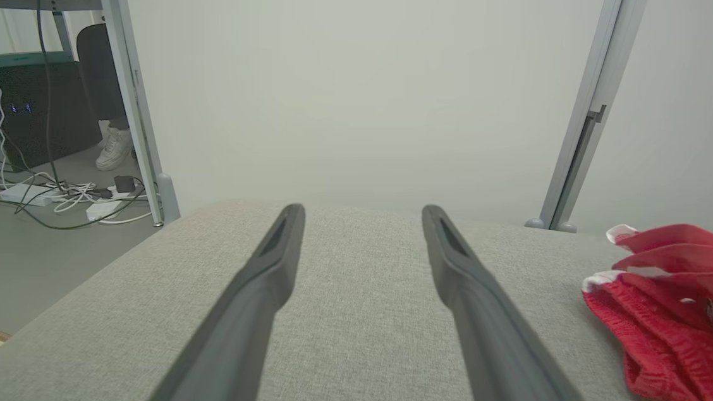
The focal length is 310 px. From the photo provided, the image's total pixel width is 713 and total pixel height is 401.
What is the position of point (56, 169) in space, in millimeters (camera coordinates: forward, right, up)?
(1399, -1340, 140)

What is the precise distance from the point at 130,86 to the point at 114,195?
2.402 feet

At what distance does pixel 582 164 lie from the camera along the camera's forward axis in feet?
2.068

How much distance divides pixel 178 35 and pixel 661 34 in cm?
97.5

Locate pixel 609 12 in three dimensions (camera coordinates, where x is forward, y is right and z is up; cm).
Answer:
(50.7, 45.0, 33.5)

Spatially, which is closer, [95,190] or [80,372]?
[80,372]

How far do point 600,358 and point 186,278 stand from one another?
37.1 centimetres

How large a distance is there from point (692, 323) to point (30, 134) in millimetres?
1872

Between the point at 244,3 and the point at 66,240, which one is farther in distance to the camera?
the point at 66,240

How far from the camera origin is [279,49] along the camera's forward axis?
670mm

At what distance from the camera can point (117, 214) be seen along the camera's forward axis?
128.8 cm

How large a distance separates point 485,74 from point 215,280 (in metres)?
0.587

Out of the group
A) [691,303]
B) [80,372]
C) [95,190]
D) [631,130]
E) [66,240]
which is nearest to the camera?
[691,303]

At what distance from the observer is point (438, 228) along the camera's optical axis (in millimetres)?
90

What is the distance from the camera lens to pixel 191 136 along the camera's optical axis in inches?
32.48

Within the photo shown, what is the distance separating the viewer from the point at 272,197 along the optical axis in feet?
2.777

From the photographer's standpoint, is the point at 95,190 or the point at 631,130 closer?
the point at 631,130

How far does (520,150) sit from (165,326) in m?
0.672

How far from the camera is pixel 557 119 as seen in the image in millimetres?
603

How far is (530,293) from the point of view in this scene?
0.949ft

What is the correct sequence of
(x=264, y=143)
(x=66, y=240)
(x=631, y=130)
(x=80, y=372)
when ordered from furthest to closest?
(x=66, y=240) > (x=264, y=143) > (x=631, y=130) > (x=80, y=372)

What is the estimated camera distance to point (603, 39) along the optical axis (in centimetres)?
52.6

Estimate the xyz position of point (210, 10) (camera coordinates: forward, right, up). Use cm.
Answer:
(66.6, -31.6, 41.0)
